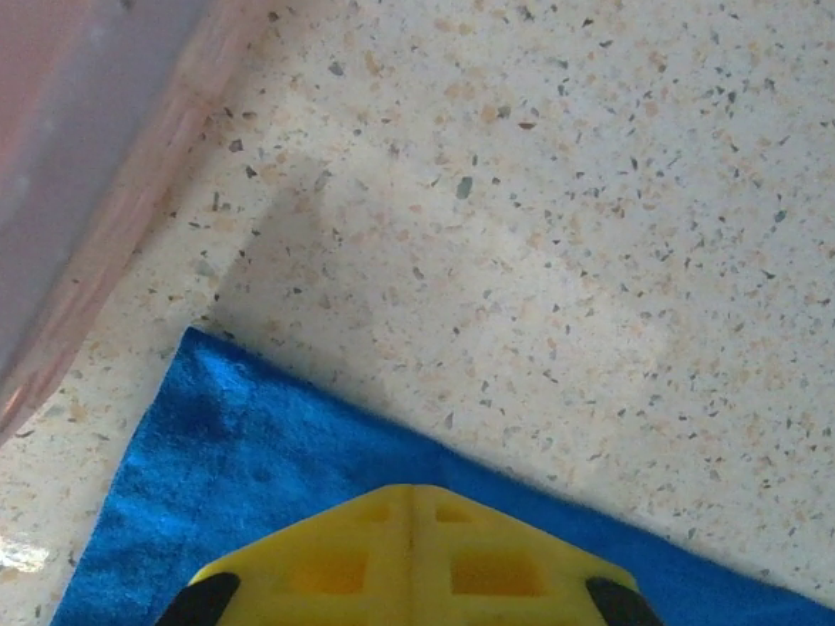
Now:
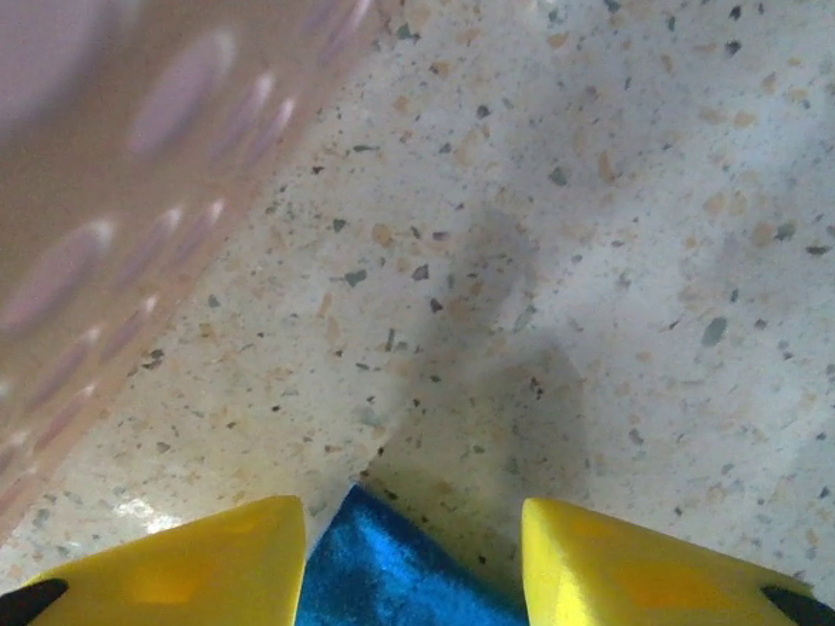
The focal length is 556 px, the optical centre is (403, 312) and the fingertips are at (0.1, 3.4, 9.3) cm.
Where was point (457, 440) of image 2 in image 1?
[279, 283]
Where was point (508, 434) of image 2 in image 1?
[319, 276]
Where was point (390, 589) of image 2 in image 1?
[232, 403]
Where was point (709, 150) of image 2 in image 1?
[444, 50]
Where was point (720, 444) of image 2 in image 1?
[480, 275]
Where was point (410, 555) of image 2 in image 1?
[245, 369]
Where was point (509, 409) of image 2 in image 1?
[318, 254]
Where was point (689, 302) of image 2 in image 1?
[443, 165]
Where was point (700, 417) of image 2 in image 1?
[463, 254]
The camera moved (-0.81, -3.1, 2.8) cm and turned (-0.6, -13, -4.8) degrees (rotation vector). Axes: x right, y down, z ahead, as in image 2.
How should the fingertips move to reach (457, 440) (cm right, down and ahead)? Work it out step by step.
Match in image 1: (279, 283)
Lens distortion: small
Corrected for the turn = (279, 283) rotated by (0.6, 13, 4.8) degrees = (410, 273)
Shift in y = 273 − 440 = -167 px
Pixels from centre = 273 − 312 = -39 px
Depth = (focal length × move down − pixels from centre × move ahead) ÷ shift = (556 × (-3.1) − (-39) × 2.8) ÷ (-167) = (-1723.6 − (-109.2)) ÷ (-167) = -1614.4 ÷ (-167) = 9.7 cm
Right of the camera = (x − centre x) × depth ÷ focal length = (457 − 403) × 9.7 ÷ 556 = 0.9 cm
Down from the camera = (y − centre y) × depth ÷ focal length = (440 − 312) × 9.7 ÷ 556 = 2.2 cm
Offset = (right, down, depth) − fingertips = (0.9, 2.2, 9.7) − (0.1, 3.4, 9.3) = (0.8, -1.2, 0.4) cm
Between the fingers? maybe
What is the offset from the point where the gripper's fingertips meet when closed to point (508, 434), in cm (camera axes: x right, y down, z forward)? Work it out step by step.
Match in image 1: (319, 276)
Lens distortion: small
Corrected for the turn = (319, 276) rotated by (0.6, 13, 4.8) degrees = (449, 269)
Shift in y = 269 − 434 = -165 px
Pixels from centre = 269 − 312 = -43 px
Depth = (focal length × move down − pixels from centre × move ahead) ÷ shift = (556 × (-3.1) − (-43) × 2.8) ÷ (-165) = (-1723.6 − (-120.4)) ÷ (-165) = -1603.2 ÷ (-165) = 9.7 cm
Right of the camera = (x − centre x) × depth ÷ focal length = (508 − 403) × 9.7 ÷ 556 = 1.8 cm
Down from the camera = (y − centre y) × depth ÷ focal length = (434 − 312) × 9.7 ÷ 556 = 2.1 cm
Offset = (right, down, depth) − fingertips = (1.8, 2.1, 9.7) − (0.1, 3.4, 9.3) = (1.7, -1.3, 0.4) cm
Between the fingers? maybe
